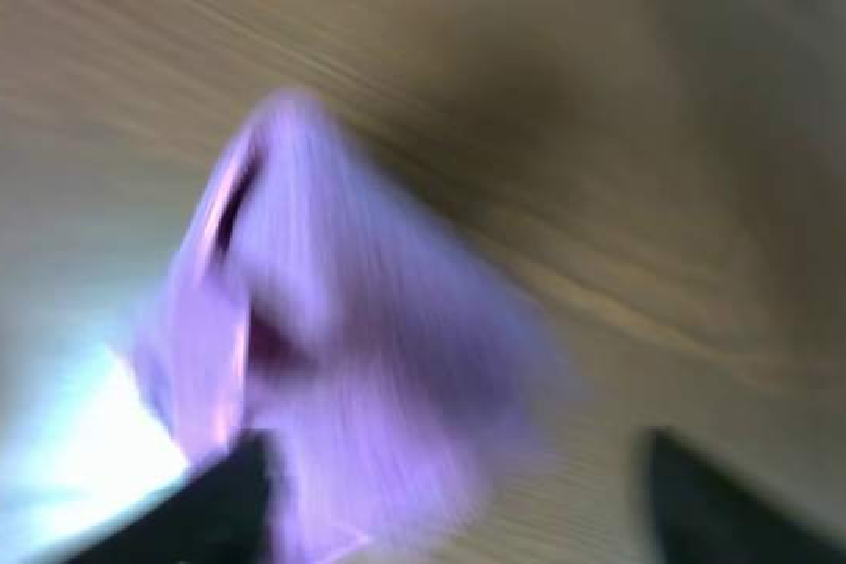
* **the pinched purple cloth @ (279,331) horizontal side vs hand:** Left
* **fingertip approach distance the pinched purple cloth @ (279,331):** 19 centimetres
